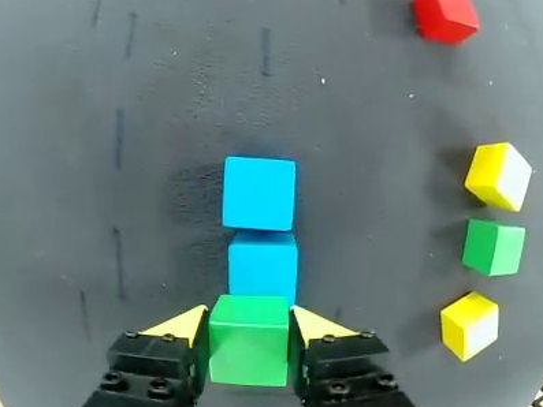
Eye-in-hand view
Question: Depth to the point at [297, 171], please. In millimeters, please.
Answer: 150 mm, roughly.

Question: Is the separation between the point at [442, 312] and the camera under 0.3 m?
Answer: yes

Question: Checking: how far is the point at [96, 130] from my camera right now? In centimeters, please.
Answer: I'd say 14.5 cm.

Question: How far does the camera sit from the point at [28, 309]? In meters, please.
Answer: The depth is 0.153 m.

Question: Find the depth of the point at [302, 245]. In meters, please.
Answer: 0.153 m, roughly.

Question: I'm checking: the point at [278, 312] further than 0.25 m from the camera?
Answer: no

